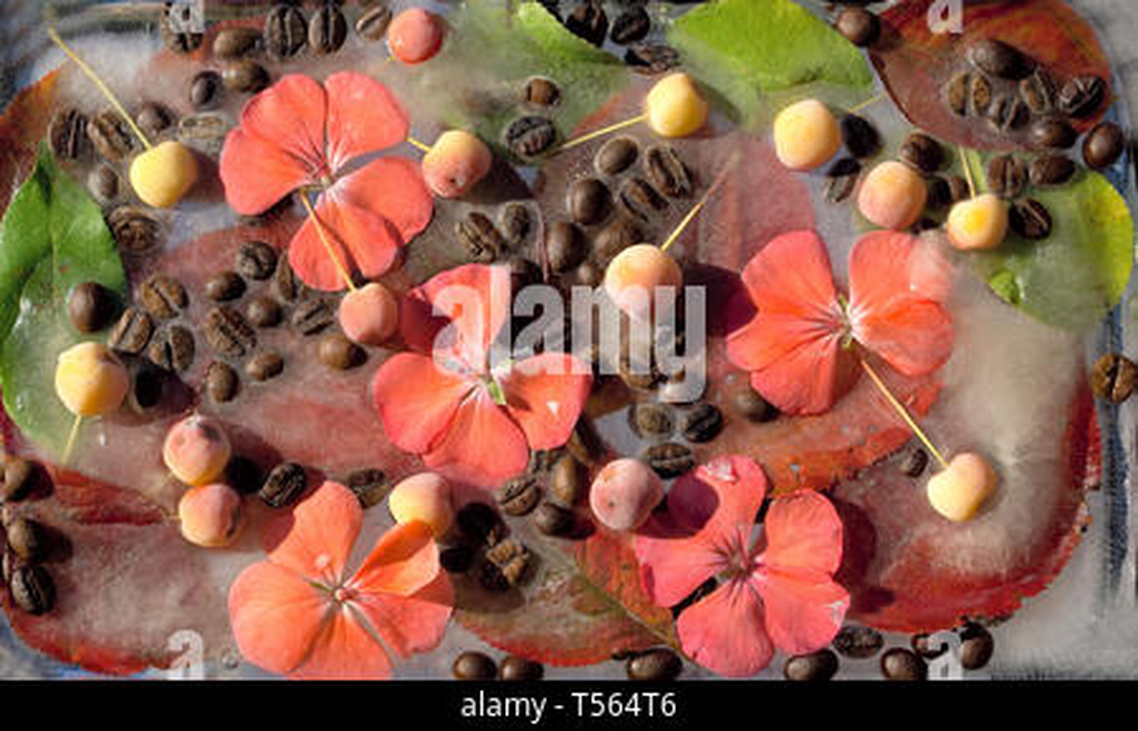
point-to-point distance the pale yellow fruit at (x=92, y=380)–the orange petal at (x=274, y=615): 2.2 inches
the apple stem at (x=99, y=84) distance from the red geranium flower at (x=744, y=567): 6.1 inches
the crab apple at (x=625, y=494) → the spot at (x=1038, y=400) length: 3.2 inches
the red geranium flower at (x=744, y=567) camera depth: 13.7 inches
camera depth of the crab apple at (x=625, y=494): 13.5 inches
the spot at (x=969, y=330) ↔ the spot at (x=1012, y=304) distance: 0.4 inches
